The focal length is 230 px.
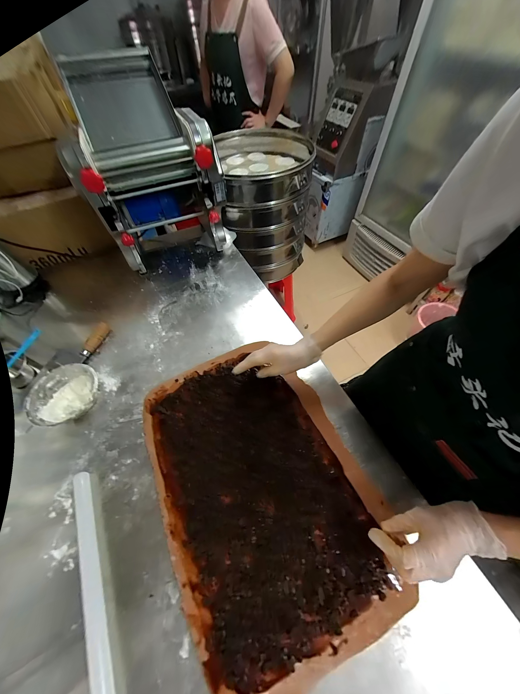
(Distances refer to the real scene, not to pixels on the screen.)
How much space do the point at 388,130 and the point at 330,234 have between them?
688 millimetres

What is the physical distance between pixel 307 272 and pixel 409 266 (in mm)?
1528

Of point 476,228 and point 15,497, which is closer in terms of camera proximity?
point 476,228

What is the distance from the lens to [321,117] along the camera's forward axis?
5.274ft

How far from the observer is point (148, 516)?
1.411 feet

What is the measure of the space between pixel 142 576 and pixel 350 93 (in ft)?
7.550

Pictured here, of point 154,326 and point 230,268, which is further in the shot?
point 230,268

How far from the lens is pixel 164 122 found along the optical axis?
80.4 centimetres

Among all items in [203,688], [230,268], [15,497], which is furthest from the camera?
[230,268]

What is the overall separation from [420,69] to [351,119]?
1.143 feet

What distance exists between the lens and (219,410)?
0.526 m

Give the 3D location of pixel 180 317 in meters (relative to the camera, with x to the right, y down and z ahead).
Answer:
(-0.240, -0.090, 0.692)

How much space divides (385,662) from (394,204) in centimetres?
198.0

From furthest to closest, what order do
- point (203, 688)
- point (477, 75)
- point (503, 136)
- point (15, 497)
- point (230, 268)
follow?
point (477, 75) > point (230, 268) > point (15, 497) > point (203, 688) > point (503, 136)

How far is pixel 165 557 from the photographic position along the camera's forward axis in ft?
1.310

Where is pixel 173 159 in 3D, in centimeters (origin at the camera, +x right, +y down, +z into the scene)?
(-22.6, -48.9, 59.9)

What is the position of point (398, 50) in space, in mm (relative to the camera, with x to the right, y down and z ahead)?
(802, -1710, 1323)

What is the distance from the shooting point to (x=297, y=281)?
1.791 meters

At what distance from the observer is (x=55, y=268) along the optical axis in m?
0.801

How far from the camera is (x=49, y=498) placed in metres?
0.553

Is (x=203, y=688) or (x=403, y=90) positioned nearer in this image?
(x=203, y=688)

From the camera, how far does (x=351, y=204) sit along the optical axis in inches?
70.38

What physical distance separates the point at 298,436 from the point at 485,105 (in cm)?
169.9
